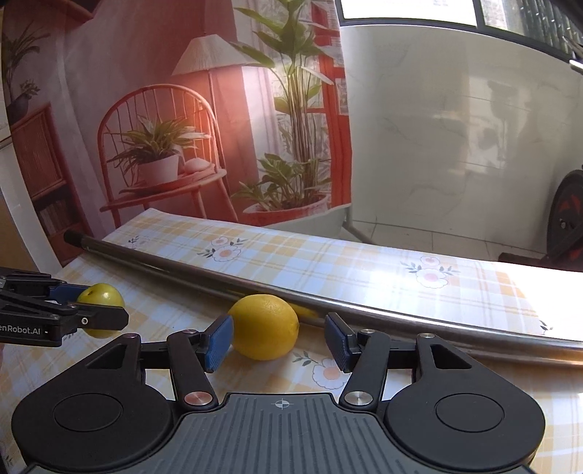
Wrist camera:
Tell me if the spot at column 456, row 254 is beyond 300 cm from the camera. no
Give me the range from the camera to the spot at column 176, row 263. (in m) Depth: 0.32 m.
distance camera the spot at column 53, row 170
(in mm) Approximately 642 mm.
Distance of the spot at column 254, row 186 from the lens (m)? 0.96 m from the camera.
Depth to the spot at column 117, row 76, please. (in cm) Depth: 59 cm.
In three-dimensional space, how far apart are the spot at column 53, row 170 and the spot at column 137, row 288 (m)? ~0.72 m
